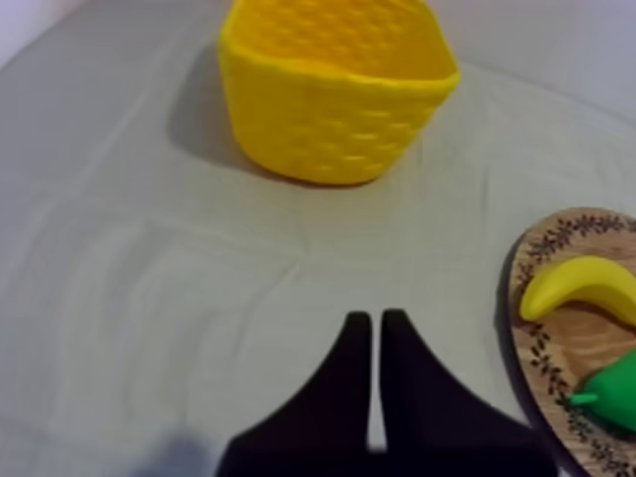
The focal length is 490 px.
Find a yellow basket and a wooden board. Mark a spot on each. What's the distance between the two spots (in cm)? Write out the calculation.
Yellow basket: pixel (340, 75), depth ≈ 32.6 cm
Wooden board: pixel (563, 346), depth ≈ 35.9 cm
Gap in the image plane ≈ 26.2 cm
Depth gap = 35.9 − 32.6 = 3.3 cm
Straight-line distance = √(gap in the image plane² + depth gap²) = √(26.2² + 3.3²) = 26.4 cm
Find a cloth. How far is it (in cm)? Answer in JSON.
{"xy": [160, 272], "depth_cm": 33.8}
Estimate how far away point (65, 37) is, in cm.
51.3
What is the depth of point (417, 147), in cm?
52.0
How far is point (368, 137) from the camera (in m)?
0.379
